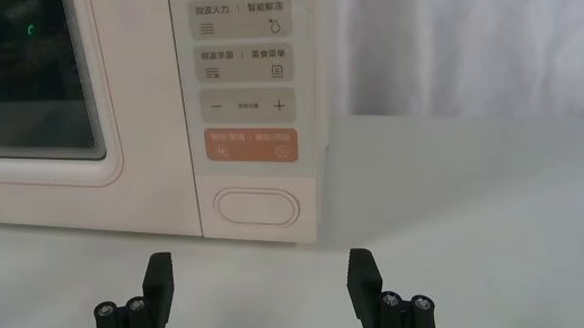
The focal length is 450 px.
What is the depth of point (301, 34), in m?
0.245
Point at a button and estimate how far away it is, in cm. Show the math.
Position in the image: (258, 206)
Endpoints: (214, 203), (299, 209)
Apparent size = √((299 − 214)² + (209 − 203)²) = 85 px
True size ≈ 5.7 cm
Distance from the camera = focal length × true size ÷ apparent size = 450 × 5.7 ÷ 85 = 30.2 cm
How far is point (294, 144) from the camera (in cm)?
27.2
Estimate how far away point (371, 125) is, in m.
0.494
